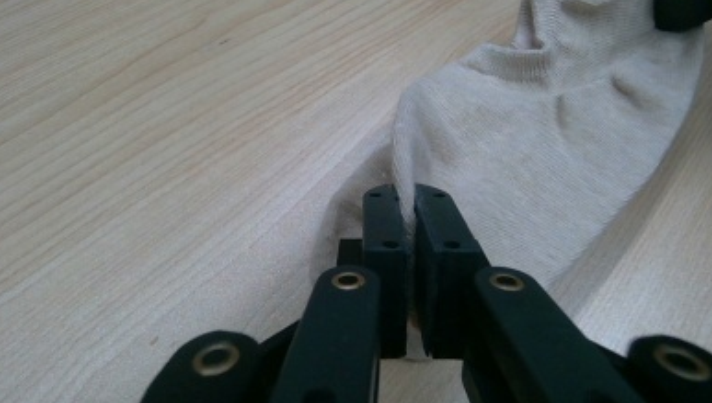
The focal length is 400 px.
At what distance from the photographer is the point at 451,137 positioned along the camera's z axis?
0.153 meters

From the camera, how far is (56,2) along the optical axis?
0.699ft

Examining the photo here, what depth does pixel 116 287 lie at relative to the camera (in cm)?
13.9

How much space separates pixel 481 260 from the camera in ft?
0.253

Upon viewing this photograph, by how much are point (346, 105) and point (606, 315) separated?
133 millimetres

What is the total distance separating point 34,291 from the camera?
5.43 inches

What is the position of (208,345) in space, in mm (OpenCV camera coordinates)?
(-22, 22, 61)

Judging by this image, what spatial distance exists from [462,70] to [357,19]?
0.077 meters

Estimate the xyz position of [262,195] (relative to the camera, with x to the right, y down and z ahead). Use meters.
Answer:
(-0.037, -0.002, 0.159)

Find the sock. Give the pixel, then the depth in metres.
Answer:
[543,131], 0.161 metres

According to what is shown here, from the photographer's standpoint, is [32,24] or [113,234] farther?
[32,24]

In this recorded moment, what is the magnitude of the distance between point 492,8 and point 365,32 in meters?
0.078

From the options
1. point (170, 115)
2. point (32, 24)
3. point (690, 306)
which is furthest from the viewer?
point (32, 24)

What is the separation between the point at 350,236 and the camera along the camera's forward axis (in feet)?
0.485

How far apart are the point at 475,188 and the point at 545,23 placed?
0.274 ft

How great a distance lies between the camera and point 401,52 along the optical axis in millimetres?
204

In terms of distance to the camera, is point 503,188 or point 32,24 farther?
point 32,24

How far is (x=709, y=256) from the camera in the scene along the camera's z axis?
152 mm
